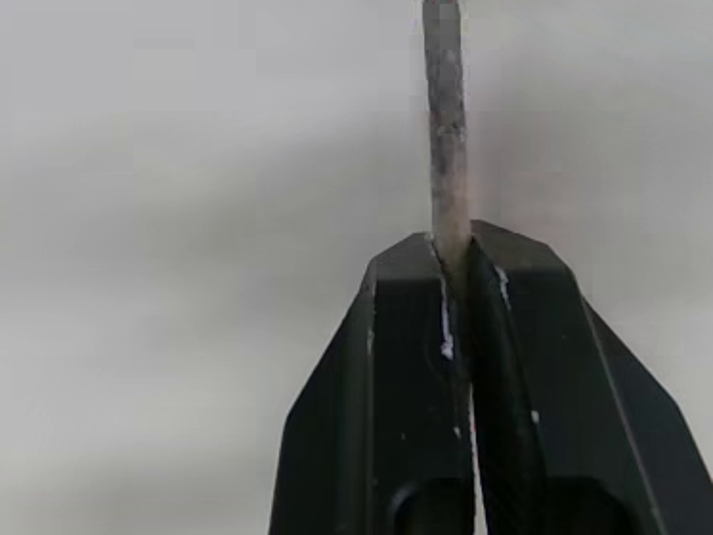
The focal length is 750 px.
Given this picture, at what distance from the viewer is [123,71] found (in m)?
0.102

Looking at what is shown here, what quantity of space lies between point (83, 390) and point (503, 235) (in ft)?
0.230

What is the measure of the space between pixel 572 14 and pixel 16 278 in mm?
87

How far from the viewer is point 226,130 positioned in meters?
0.104

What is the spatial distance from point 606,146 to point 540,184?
11 mm

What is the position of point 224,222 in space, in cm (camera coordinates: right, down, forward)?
(-1.9, -0.7, 10.9)

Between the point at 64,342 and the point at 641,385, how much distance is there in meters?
0.083

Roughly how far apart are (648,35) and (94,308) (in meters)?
0.089

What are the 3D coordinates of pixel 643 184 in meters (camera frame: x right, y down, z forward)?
(0.041, -0.012, 0.104)

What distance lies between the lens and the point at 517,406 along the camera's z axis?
66 mm

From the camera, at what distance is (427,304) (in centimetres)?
7.2

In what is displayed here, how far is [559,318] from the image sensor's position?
7.1 cm

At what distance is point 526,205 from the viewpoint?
104 mm

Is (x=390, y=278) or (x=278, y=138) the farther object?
(x=278, y=138)

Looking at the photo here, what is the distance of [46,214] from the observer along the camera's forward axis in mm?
108

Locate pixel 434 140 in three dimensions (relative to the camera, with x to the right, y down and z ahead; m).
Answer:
(0.010, -0.016, 0.094)

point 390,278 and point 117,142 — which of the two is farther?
point 117,142

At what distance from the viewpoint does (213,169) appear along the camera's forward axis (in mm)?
106

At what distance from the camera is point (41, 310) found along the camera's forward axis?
0.113m

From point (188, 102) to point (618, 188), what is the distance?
61 millimetres
